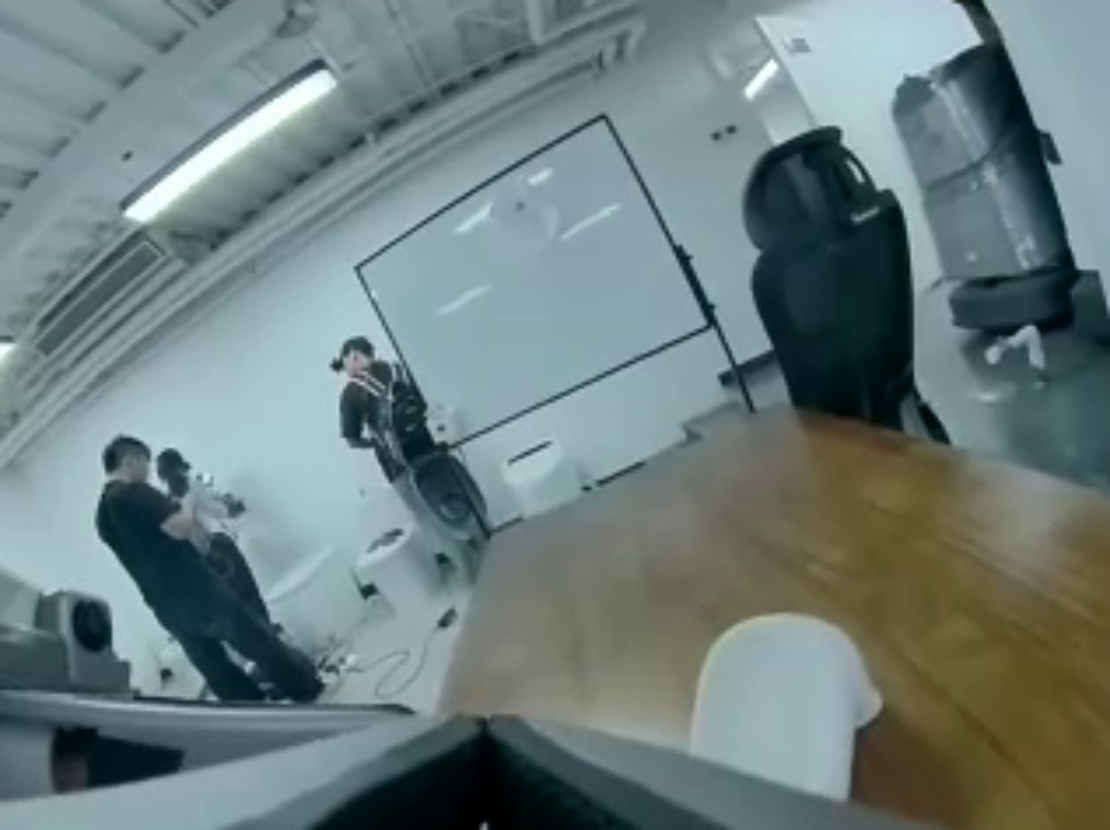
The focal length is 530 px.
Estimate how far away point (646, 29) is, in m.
2.920
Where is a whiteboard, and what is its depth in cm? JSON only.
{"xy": [540, 281], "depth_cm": 201.6}
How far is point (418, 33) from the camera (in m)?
2.320
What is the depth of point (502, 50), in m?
2.815
